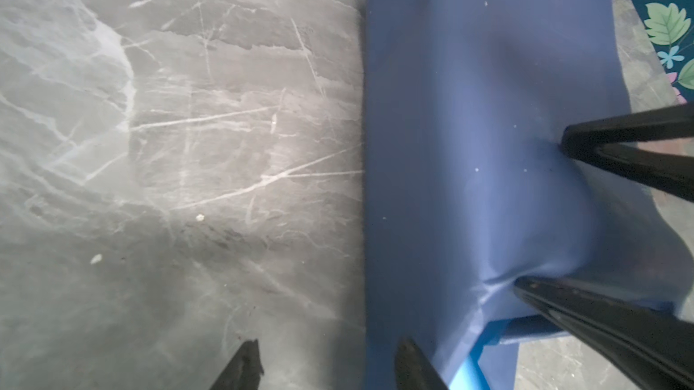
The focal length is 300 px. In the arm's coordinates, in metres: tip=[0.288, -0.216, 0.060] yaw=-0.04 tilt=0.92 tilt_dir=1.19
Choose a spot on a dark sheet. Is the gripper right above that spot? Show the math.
Dark sheet: at (476, 100)
Spot straight below the gripper: (283, 345)
Error right in the image ≈ 0.055 m
Error up in the image ≈ 0.088 m
Image right, in the arm's axes = (cos(yaw), sin(yaw)) = (cos(-0.04), sin(-0.04)) = (0.999, -0.040)
Image up, in the arm's axes = (-sin(yaw), cos(yaw)) = (0.040, 0.999)
Move = error right · image right + error up · image up = 0.055 · (0.999, -0.040) + 0.088 · (0.040, 0.999) = (0.058, 0.086) m
Goal = tip + move = (0.288, -0.216) + (0.058, 0.086) = (0.346, -0.130) m
Distance to move = √(0.058² + 0.086²) = 0.104 m
Lined up (within 0.02 m)? 0.104 ≥ 0.02, so no
